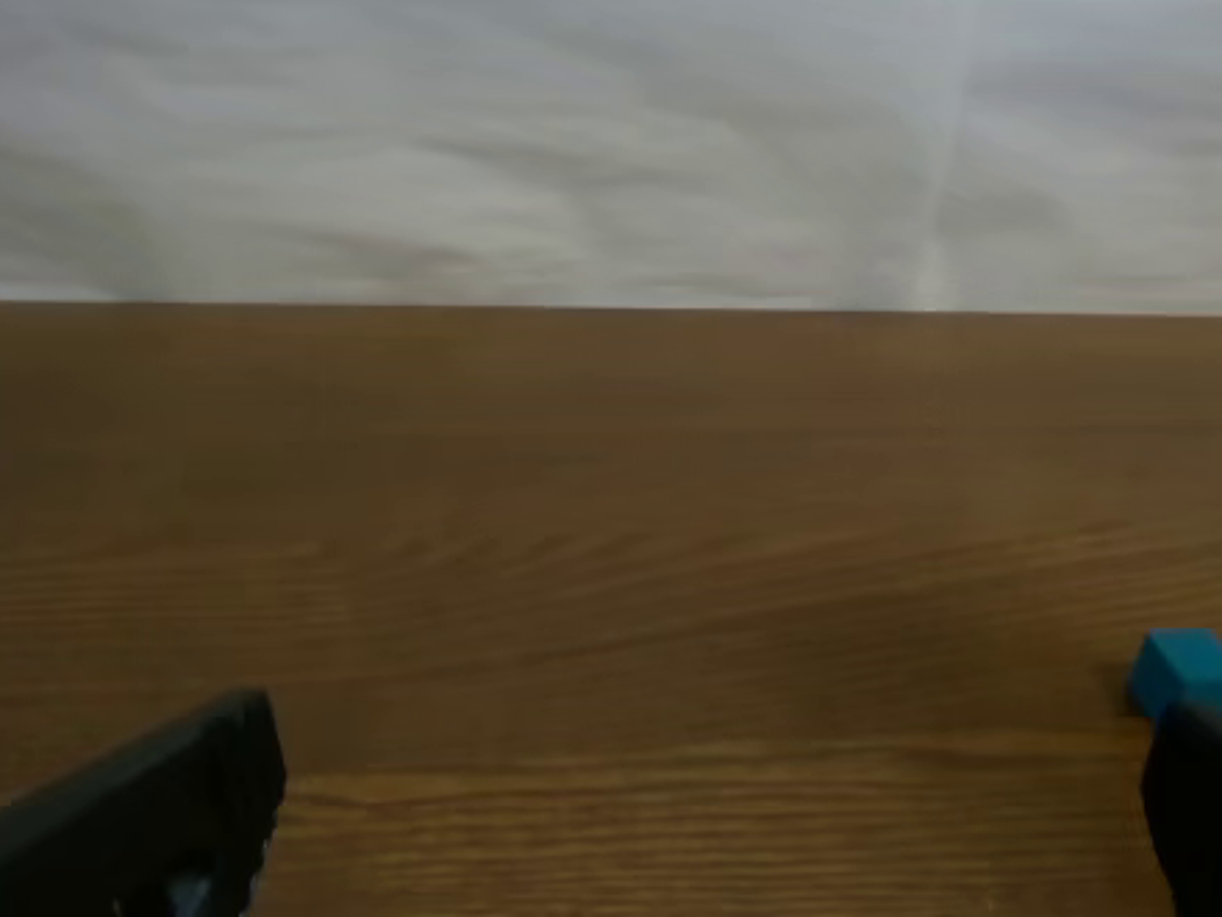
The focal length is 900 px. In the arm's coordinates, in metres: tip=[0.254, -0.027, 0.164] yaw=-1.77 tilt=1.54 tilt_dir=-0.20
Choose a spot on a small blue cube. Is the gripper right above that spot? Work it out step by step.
Small blue cube: at (1187, 673)
Spot straight below the gripper: below the picture
Gap right in the picture ≈ 0.174 m
Gap up in the picture ≈ 0.182 m
Picture right, in the arm's axes = (cos(yaw), sin(yaw)) = (cos(-1.77), sin(-1.77)) = (-0.198, -0.980)
Picture up, in the arm's axes = (-sin(yaw), cos(yaw)) = (0.980, -0.198)
Move = gap right × picture right + gap up × picture up = 0.174 × (-0.198, -0.980) + 0.182 × (0.980, -0.198) = (0.144, -0.207) m
New position = tip + move = (0.254, -0.027) + (0.144, -0.207) = (0.398, -0.234) m
Distance to move = √(0.144² + (-0.207)²) = 0.252 m
Lined up (within 0.02 m)? 0.252 ≥ 0.02, so no
